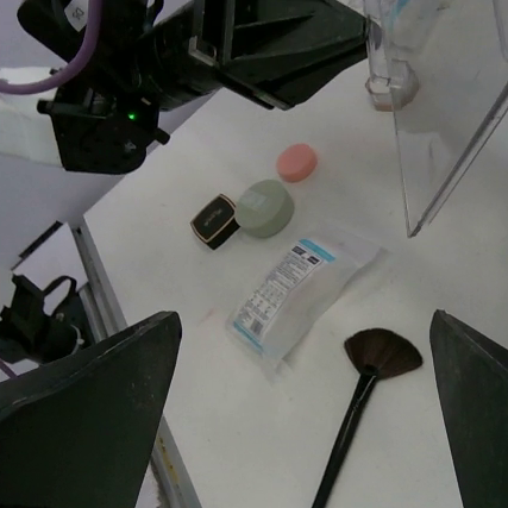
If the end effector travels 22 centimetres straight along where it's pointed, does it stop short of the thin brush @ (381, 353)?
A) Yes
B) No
B
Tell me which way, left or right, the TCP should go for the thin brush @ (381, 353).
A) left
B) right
B
